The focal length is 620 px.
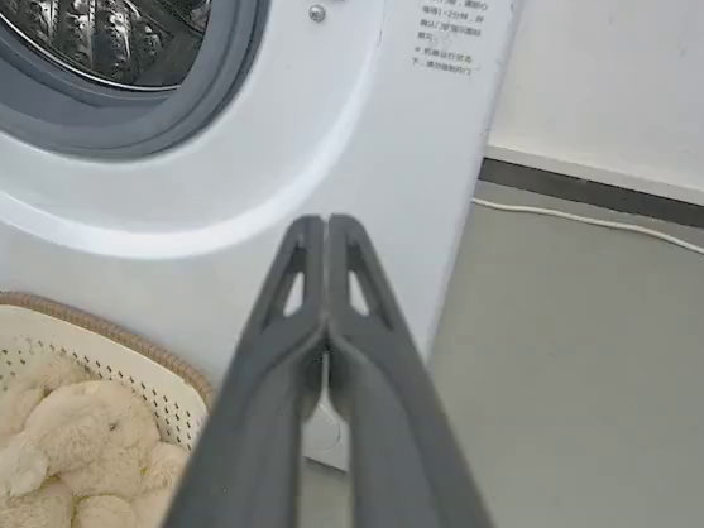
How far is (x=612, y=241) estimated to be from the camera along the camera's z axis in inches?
35.20

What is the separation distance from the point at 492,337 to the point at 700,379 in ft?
0.770

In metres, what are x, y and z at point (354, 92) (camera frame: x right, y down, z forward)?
(0.001, -0.095, 0.335)

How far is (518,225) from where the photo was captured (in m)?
0.911

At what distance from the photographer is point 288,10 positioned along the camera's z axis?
320 mm

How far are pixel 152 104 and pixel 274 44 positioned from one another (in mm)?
168

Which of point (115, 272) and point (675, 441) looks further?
point (675, 441)

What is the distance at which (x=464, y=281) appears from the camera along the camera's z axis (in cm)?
82.0

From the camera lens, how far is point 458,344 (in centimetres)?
75.1

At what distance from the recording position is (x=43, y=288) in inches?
21.44

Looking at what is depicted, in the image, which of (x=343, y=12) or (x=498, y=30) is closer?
(x=498, y=30)

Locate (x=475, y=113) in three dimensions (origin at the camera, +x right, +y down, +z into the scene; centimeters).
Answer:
(6.1, -7.6, 30.9)

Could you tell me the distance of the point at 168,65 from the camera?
1.491 ft

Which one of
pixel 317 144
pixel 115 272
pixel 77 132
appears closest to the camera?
pixel 317 144

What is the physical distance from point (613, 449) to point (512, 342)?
0.152m

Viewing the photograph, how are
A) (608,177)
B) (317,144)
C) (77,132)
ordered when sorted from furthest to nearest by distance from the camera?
(608,177)
(77,132)
(317,144)

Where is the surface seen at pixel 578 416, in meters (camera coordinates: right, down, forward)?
(0.239, 0.160, 0.696)

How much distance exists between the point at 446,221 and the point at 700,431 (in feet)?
1.639

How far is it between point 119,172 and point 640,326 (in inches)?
25.36

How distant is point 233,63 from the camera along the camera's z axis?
0.349 metres

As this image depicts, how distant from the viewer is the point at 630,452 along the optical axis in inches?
26.46

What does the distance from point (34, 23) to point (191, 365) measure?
31.7 centimetres

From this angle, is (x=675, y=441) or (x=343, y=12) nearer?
(x=343, y=12)
